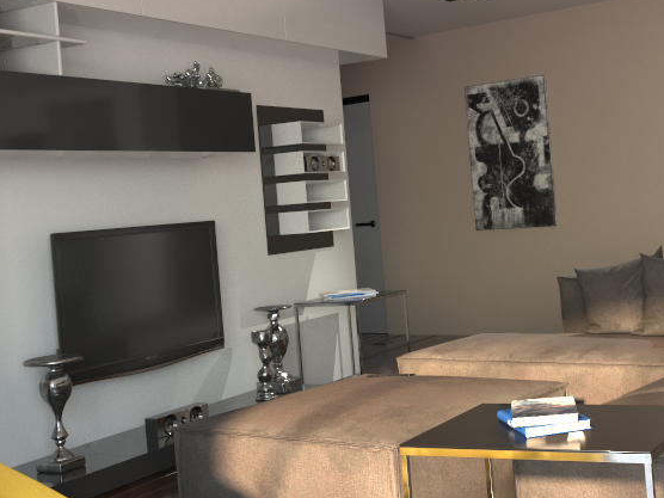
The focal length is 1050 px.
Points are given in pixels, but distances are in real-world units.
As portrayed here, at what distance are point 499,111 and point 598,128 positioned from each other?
0.88 m

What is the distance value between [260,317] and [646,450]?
14.3 ft

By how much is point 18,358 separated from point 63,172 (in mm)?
887

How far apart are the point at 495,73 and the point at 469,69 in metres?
0.25

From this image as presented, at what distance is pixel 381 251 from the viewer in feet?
30.1

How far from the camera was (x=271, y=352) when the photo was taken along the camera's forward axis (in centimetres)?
591

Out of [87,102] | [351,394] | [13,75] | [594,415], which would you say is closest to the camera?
[594,415]

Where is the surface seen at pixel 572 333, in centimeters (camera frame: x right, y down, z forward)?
(116, 41, 499)

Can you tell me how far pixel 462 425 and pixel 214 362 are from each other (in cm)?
357

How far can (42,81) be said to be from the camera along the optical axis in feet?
15.1

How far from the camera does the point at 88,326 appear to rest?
5.10 meters

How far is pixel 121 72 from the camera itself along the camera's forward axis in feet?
18.1

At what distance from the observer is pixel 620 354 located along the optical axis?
4376mm

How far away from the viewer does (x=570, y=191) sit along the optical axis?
25.7 feet

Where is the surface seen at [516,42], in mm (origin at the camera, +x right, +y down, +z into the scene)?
(1434, -1616, 8051)

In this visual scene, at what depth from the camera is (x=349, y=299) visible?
6.50m

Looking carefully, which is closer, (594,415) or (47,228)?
(594,415)

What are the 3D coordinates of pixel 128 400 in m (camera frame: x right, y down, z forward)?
(-0.99, 0.74, 5.47)

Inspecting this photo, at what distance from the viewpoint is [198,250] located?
18.8ft

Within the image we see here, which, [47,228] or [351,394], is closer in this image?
[351,394]

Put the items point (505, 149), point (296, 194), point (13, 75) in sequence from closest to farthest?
point (13, 75) → point (296, 194) → point (505, 149)

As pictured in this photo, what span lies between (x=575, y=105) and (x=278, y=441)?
4913 millimetres

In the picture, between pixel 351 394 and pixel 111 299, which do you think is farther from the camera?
pixel 111 299
